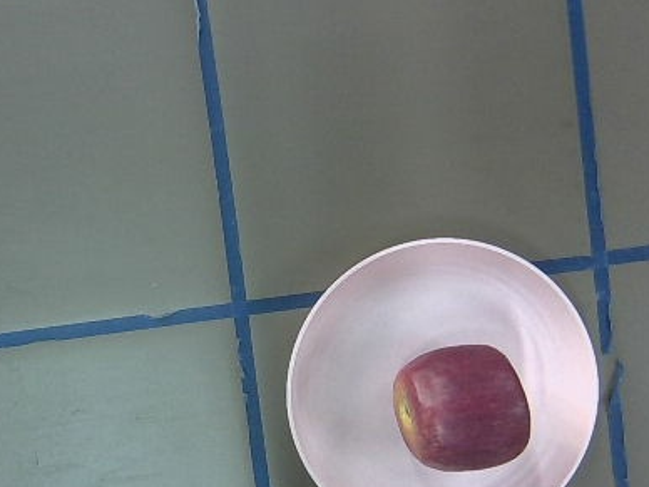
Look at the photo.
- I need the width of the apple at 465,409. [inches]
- 3.0 inches
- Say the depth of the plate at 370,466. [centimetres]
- 51.9 centimetres
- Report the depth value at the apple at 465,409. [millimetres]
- 444 millimetres
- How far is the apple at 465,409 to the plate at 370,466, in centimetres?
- 9.6 centimetres
